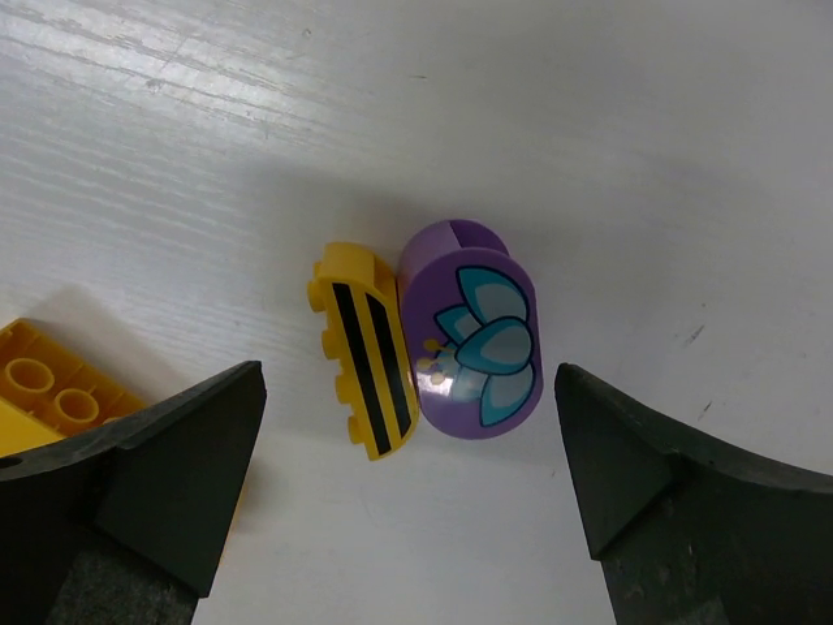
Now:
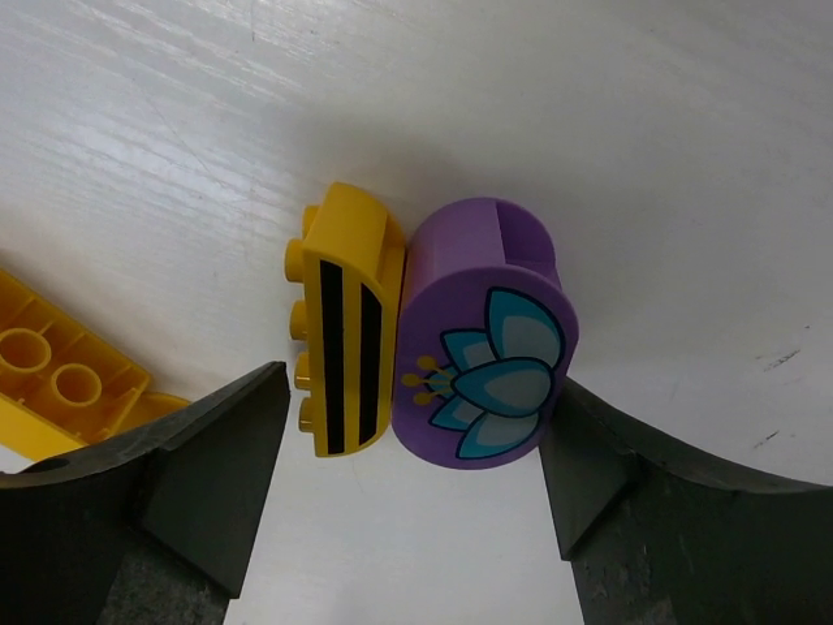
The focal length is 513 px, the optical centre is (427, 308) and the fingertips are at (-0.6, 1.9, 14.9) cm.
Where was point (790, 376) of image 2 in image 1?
[704, 349]
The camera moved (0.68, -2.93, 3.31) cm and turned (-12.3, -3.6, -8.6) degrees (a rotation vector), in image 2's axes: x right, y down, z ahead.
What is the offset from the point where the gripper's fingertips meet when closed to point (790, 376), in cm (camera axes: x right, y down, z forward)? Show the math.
Match in image 1: (704, 349)
Lens distortion: small
Corrected for the turn = (704, 349) rotated by (12.3, 3.6, 8.6) degrees = (745, 283)
Parallax in y = 283 - 376 = -93 px
Pixels from centre = 283 - 308 = -25 px
Depth = (focal length * move down - pixels from centre * move ahead) / parallax = (513 * (-2.93) - (-25) * 3.31) / (-93) = (-1503.09 - (-82.75)) / (-93) = -1420.34 / (-93) = 15.3 cm
Right of the camera ≈ 11.0 cm
Down from the camera ≈ 2.1 cm
Offset = (right, down, depth) - fingertips = (11.0, 2.1, 15.3) - (-0.6, 1.9, 14.9) = (11.6, 0.2, 0.4) cm
If I closed now, would that point be between the fingertips? no
